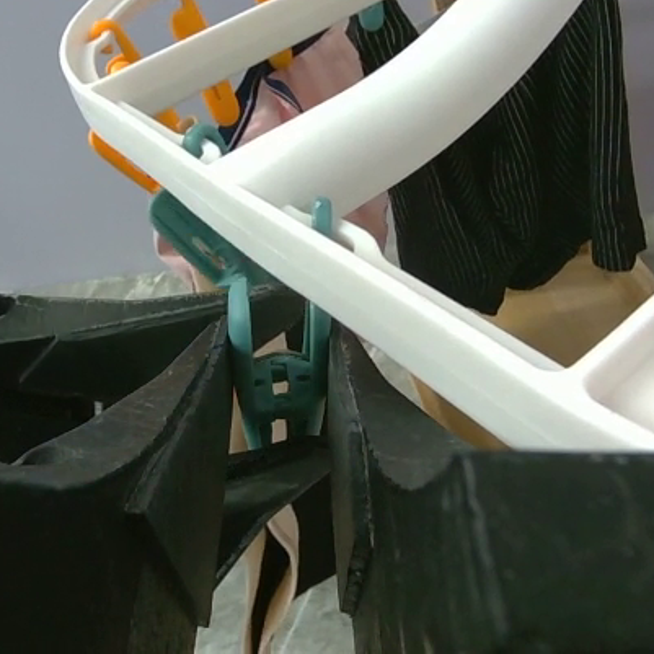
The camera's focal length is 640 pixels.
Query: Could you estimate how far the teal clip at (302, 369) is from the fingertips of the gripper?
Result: approx. 0.011 meters
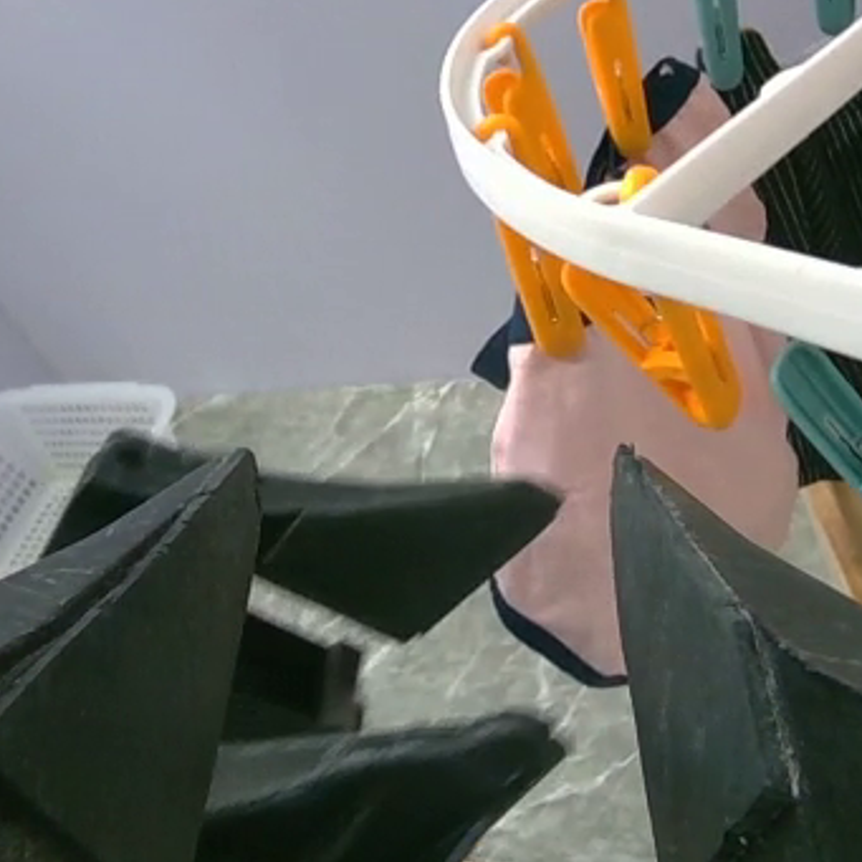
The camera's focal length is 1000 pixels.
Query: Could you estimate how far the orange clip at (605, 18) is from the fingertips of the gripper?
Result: approx. 0.241 meters
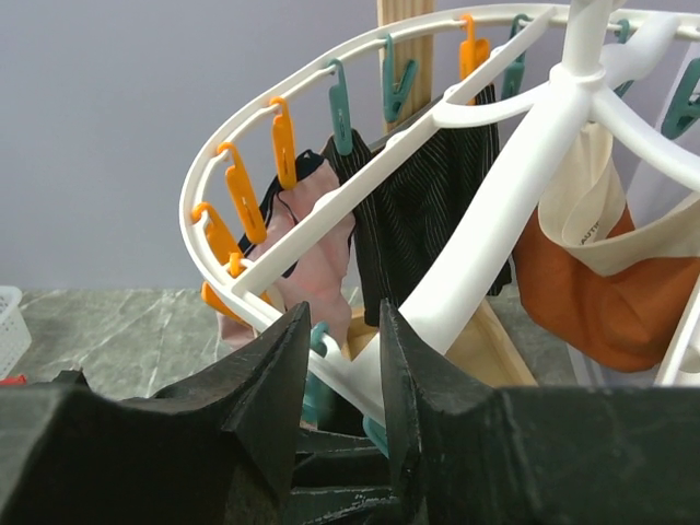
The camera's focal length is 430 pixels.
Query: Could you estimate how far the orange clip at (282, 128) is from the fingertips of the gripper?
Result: approx. 0.218 meters
